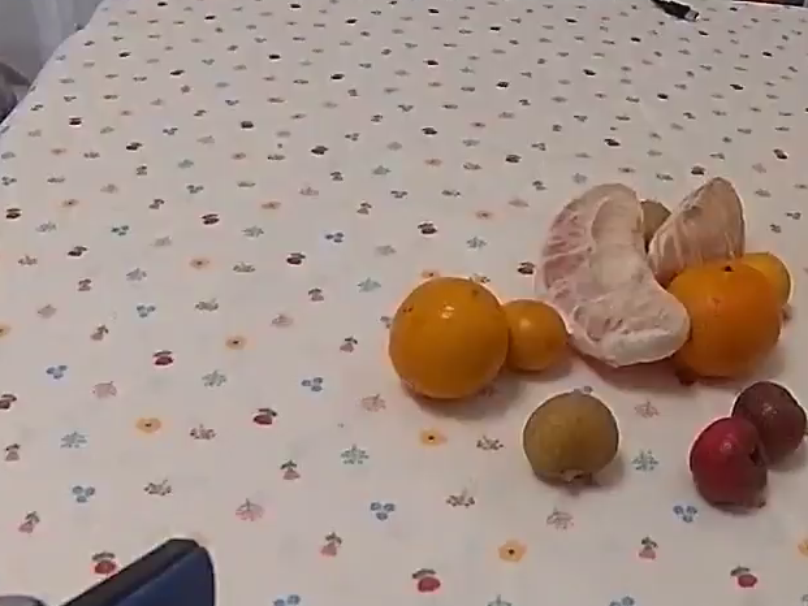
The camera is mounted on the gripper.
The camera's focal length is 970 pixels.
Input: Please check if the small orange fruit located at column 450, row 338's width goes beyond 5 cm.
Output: no
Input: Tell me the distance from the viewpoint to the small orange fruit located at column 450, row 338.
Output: 28.7 cm or so.
